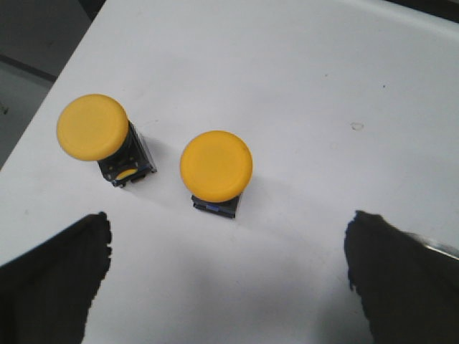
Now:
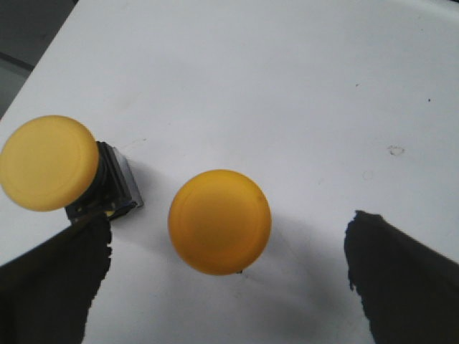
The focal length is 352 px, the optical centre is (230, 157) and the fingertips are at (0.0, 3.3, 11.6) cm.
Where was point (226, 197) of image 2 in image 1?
[220, 148]
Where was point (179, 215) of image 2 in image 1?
[187, 161]
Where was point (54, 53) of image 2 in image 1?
[83, 53]
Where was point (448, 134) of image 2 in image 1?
[399, 114]
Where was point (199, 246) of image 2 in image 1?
[201, 181]
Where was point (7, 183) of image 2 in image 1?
[64, 140]
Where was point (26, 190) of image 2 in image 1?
[77, 145]
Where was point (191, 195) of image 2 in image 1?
[195, 147]
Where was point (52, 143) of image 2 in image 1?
[95, 113]
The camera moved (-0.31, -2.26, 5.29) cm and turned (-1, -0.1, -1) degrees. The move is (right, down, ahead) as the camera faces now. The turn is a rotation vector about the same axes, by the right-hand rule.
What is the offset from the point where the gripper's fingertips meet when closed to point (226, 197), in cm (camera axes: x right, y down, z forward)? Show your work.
Same point in image 1: (220, 148)
Lens distortion: small
Corrected for the turn = (220, 148) rotated by (1, 0.1, 1) degrees = (221, 142)
Parallax in y = 142 − 197 = -55 px
Pixels from centre = 142 − 157 = -15 px
Depth = (focal length × move down − pixels from centre × move ahead) / parallax = (352 × (-2.26) − (-15) × 5.29) / (-55) = (-795.52 − (-79.35)) / (-55) = -716.17 / (-55) = 13.0 cm
Right of the camera = (x − centre x) × depth / focal length = (226 − 230) × 13.0 / 352 = -0.1 cm
Down from the camera = (y − centre y) × depth / focal length = (197 − 157) × 13.0 / 352 = 1.5 cm
Offset = (right, down, depth) − fingertips = (-0.1, 1.5, 13.0) − (0.0, 3.3, 11.6) = (-0.1, -1.8, 1.4) cm
Between the fingers? no
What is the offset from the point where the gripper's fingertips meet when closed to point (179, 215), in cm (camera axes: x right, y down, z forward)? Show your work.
Same point in image 1: (187, 161)
Lens distortion: small
Corrected for the turn = (187, 161) rotated by (1, 0.1, 1) degrees = (188, 154)
Parallax in y = 154 − 215 = -61 px
Pixels from centre = 154 − 157 = -3 px
Depth = (focal length × move down − pixels from centre × move ahead) / parallax = (352 × (-2.26) − (-3) × 5.29) / (-61) = (-795.52 − (-15.87)) / (-61) = -779.65 / (-61) = 12.8 cm
Right of the camera = (x − centre x) × depth / focal length = (179 − 230) × 12.8 / 352 = -1.9 cm
Down from the camera = (y − centre y) × depth / focal length = (215 − 157) × 12.8 / 352 = 2.1 cm
Offset = (right, down, depth) − fingertips = (-1.9, 2.1, 12.8) − (0.0, 3.3, 11.6) = (-1.9, -1.2, 1.2) cm
Between the fingers? no
